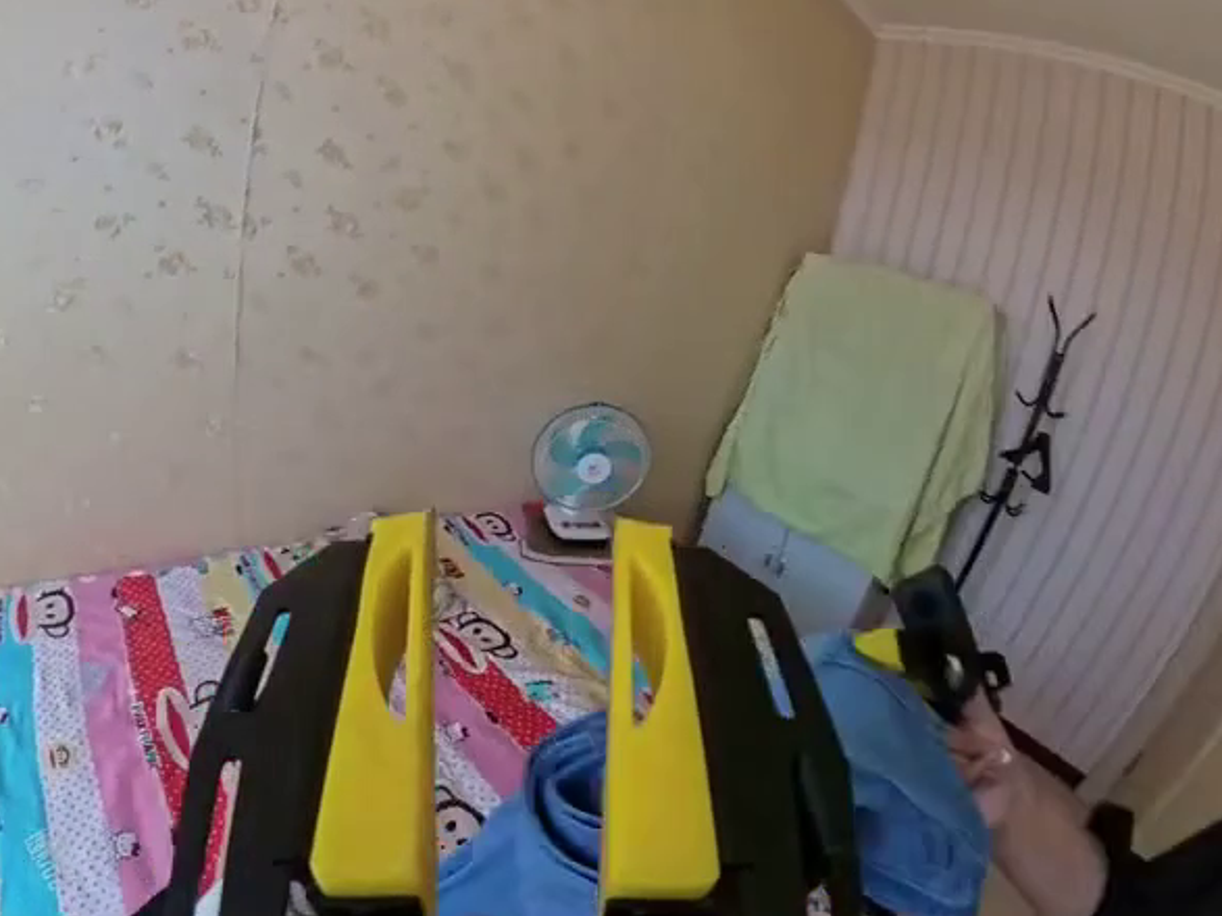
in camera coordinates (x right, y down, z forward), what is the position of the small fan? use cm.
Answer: (16.6, -19.3, 174.8)
